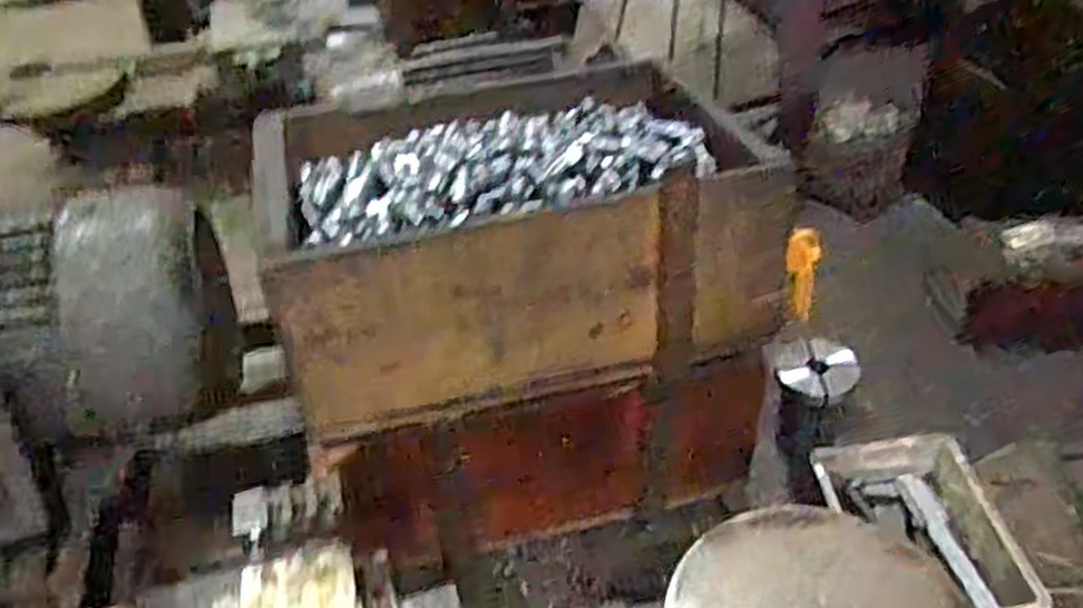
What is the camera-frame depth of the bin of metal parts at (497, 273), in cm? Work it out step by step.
Edges: (261, 283), (794, 207)
Physical size parallel to the image plane ≈ 40.2 cm
Size in the image = sqrt((794 - 261)^2 + (283 - 207)^2) = 538 px
Focal length ≈ 870 px
Distance = focal length * physical size / size in the image = 870 * 40.2 / 538 = 65.0 cm
